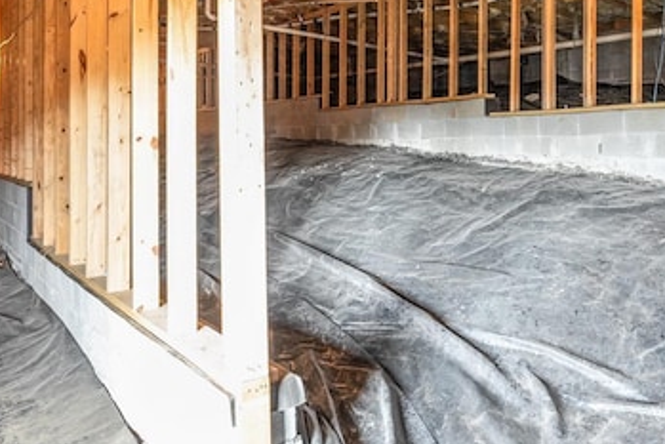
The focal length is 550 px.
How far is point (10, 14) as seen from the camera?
14.2ft

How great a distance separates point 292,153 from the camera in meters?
5.39

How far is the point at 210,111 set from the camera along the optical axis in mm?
7671

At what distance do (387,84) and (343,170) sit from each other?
4.49ft

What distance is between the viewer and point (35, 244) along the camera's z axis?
348 centimetres

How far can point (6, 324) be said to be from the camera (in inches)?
129

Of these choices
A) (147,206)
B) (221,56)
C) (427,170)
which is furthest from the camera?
(427,170)

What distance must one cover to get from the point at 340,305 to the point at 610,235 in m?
1.33

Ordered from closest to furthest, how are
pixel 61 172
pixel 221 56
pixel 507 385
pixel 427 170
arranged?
pixel 221 56 → pixel 507 385 → pixel 61 172 → pixel 427 170

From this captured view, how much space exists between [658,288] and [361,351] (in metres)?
1.17

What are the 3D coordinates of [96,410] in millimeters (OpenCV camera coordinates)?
(-868, 696, 2328)

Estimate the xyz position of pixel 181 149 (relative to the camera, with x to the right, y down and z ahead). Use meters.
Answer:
(-0.42, -0.22, 1.65)

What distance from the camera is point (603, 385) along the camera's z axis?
1.63 metres

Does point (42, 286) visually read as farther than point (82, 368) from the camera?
Yes

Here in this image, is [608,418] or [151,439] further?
[151,439]

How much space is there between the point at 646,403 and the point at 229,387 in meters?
1.15

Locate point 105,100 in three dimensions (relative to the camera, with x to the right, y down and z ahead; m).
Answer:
(-0.91, -0.51, 2.38)

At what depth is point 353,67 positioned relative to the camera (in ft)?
21.0

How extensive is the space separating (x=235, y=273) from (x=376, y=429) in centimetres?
60

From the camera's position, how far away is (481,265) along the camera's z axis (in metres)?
2.49

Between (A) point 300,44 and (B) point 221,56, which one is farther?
(A) point 300,44

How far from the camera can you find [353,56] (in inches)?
247

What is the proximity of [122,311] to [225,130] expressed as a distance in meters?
1.06
